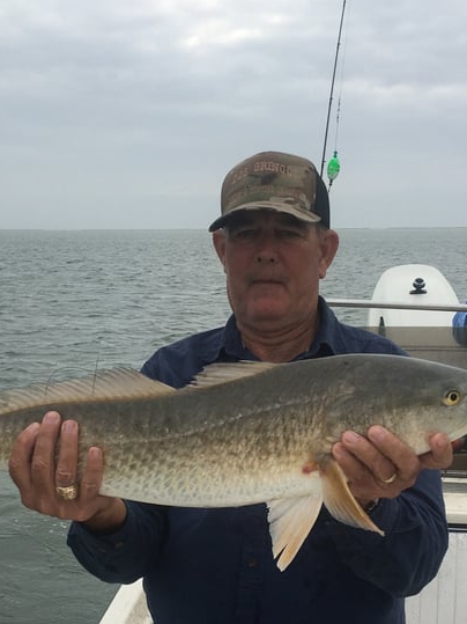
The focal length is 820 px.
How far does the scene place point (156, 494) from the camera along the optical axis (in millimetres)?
2774

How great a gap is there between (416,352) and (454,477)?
1.33m

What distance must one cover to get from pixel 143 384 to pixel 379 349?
3.07ft

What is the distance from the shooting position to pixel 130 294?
43.1 metres

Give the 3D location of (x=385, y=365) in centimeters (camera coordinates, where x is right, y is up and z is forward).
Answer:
(52, -18, 283)

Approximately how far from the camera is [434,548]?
2.60 metres

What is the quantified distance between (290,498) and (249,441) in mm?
254

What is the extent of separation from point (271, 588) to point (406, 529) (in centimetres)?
48

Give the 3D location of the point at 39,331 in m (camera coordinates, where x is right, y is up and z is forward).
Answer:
(-6.85, -0.71, 28.97)

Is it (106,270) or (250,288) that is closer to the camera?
(250,288)

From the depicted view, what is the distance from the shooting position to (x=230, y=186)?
317 centimetres

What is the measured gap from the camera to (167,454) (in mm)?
2853

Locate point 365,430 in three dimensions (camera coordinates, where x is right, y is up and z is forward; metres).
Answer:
(0.45, -0.40, 2.76)

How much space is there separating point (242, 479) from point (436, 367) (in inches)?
31.5

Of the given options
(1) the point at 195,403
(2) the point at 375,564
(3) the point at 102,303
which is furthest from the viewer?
(3) the point at 102,303

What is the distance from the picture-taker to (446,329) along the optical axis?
596 cm

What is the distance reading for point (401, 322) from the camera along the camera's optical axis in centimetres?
639

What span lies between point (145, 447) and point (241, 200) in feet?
3.17

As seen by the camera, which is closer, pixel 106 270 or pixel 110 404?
pixel 110 404

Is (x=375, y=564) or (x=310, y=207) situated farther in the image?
(x=310, y=207)

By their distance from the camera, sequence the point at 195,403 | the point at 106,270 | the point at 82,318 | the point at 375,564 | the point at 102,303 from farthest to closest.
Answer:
the point at 106,270, the point at 102,303, the point at 82,318, the point at 195,403, the point at 375,564

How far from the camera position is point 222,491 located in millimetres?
2742

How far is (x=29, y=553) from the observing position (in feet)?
33.4
